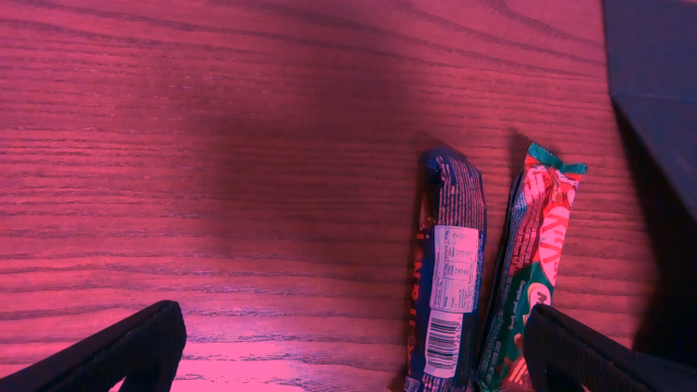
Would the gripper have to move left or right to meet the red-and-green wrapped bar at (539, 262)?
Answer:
right
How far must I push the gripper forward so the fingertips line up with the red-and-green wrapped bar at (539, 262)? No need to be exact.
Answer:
78 millimeters
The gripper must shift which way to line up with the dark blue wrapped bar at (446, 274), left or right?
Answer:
right
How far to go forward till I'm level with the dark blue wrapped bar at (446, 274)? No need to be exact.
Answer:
68 millimeters
